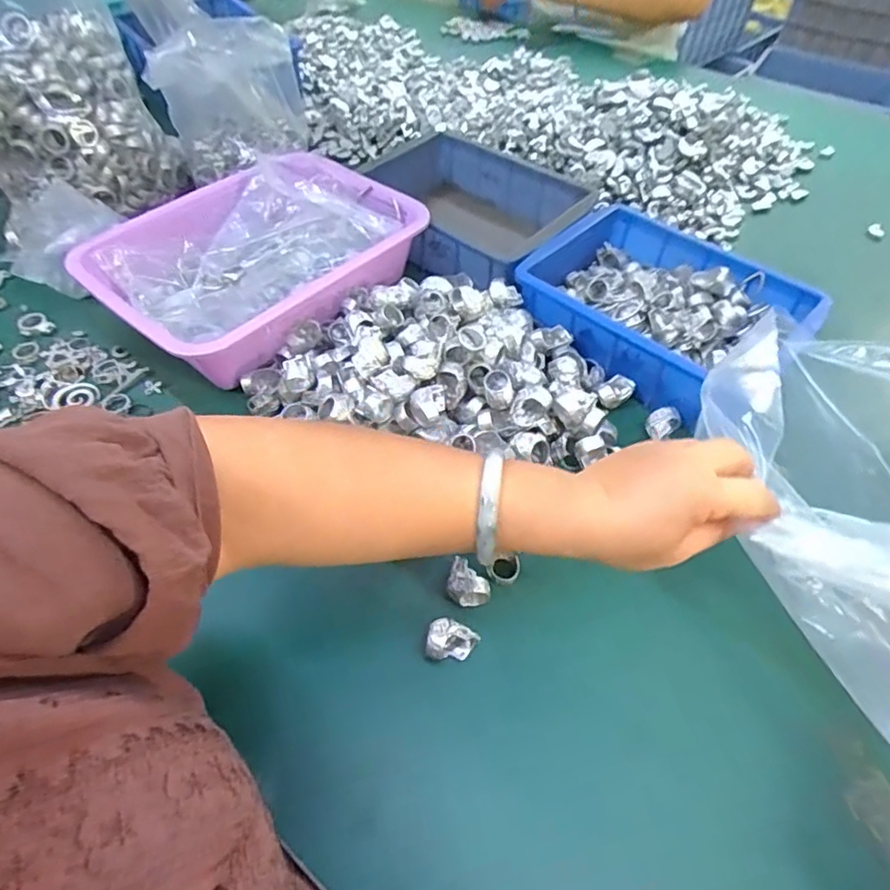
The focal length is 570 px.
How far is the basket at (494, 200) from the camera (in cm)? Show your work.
Endpoints: (361, 170), (551, 238)
Actual span ≈ 23.7 cm
Span in the image = √((551 - 361)² + (238 - 170)²) = 202 px
Distance = focal length × actual span / span in the image = 570 × 23.7 / 202 = 66.9 cm
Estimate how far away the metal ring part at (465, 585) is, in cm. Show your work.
Endpoints: (463, 557), (463, 607)
Actual span ≈ 3.6 cm
Span in the image = 607 - 557 = 50 px
Distance = focal length × actual span / span in the image = 570 × 3.6 / 50 = 41.0 cm
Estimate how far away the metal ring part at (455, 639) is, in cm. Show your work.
Endpoints: (425, 638), (480, 638)
Actual span ≈ 3.7 cm
Span in the image = 480 - 425 = 55 px
Distance = focal length × actual span / span in the image = 570 × 3.7 / 55 = 38.3 cm
